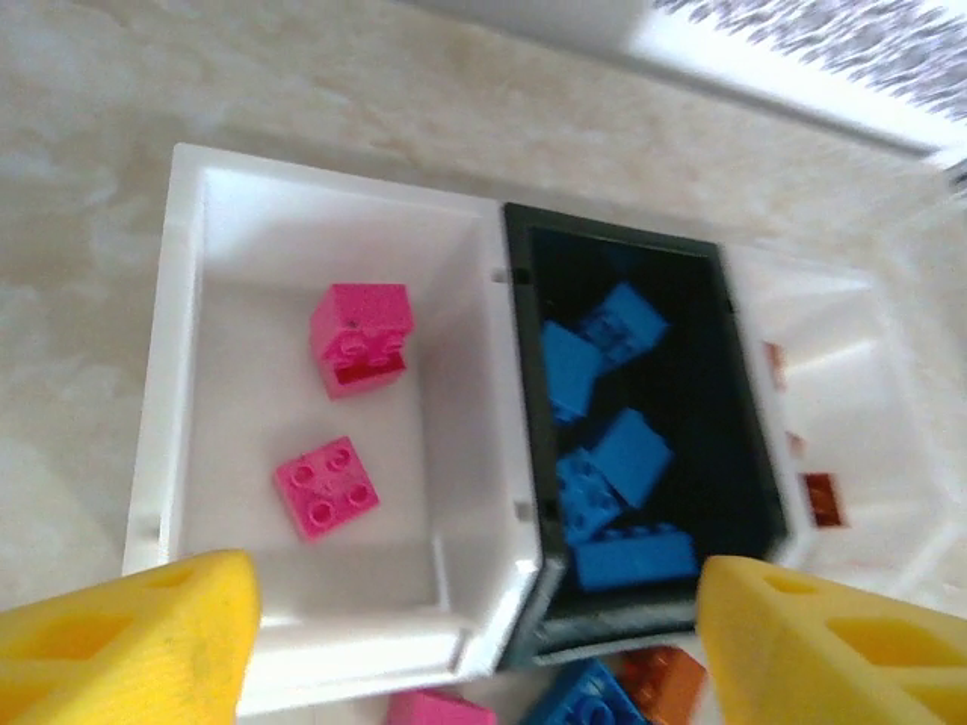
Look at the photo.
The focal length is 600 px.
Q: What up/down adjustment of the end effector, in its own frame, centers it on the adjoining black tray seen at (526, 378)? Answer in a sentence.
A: The up/down move of the end effector in its own frame that lines it up with the adjoining black tray seen at (526, 378) is 2.8 cm down.
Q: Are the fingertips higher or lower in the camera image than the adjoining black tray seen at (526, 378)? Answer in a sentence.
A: In the camera image, the fingertips appear lower than the adjoining black tray seen at (526, 378).
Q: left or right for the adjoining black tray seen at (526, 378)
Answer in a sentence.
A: Relative to the gripper, the adjoining black tray seen at (526, 378) is on the right.
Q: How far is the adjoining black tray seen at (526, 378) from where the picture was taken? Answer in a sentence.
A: The z-distance from the camera to the adjoining black tray seen at (526, 378) is 21.9 cm.
